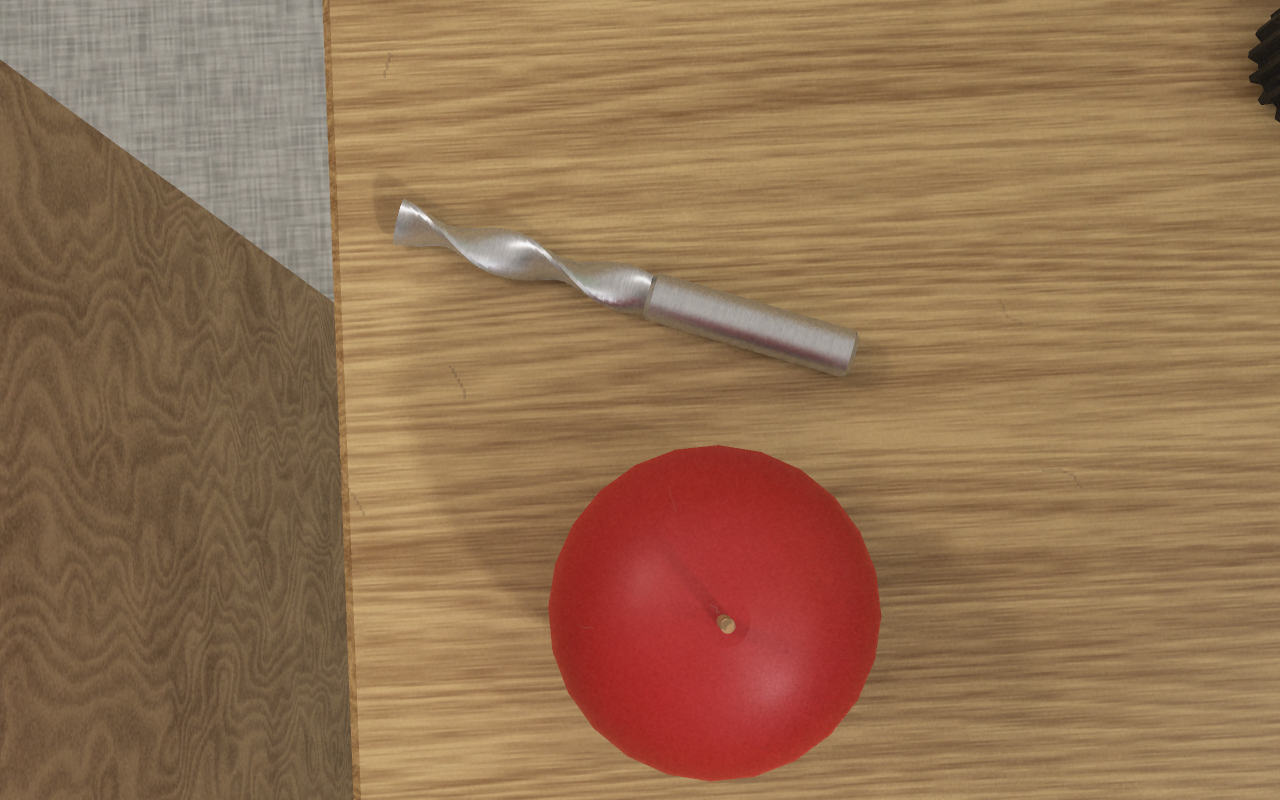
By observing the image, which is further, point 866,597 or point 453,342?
point 453,342

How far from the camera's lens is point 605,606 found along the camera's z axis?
24.9 centimetres

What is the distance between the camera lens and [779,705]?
0.246 meters

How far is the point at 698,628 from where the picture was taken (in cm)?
24.3

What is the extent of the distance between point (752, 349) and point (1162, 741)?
0.396 ft

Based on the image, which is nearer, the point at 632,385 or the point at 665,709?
the point at 665,709

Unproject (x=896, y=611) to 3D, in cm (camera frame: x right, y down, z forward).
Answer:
(5.5, 4.5, 30.2)

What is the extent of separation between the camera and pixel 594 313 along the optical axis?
307mm

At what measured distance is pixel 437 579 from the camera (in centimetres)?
30.2

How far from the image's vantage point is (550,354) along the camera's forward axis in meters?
0.306

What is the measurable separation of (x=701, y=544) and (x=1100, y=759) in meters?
0.114

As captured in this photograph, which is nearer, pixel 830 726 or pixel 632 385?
pixel 830 726

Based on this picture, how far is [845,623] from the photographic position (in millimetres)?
251

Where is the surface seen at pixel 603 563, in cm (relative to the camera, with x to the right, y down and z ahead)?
(-0.7, 2.9, 25.2)

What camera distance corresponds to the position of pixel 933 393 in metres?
0.306

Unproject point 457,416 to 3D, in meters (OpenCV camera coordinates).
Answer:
(-0.039, 0.004, 0.305)

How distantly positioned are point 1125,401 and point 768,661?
113 millimetres

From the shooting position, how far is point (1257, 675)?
0.989 ft

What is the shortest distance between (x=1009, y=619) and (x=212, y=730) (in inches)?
23.65

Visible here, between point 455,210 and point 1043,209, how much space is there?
0.423 ft

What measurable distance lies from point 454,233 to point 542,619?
84 millimetres
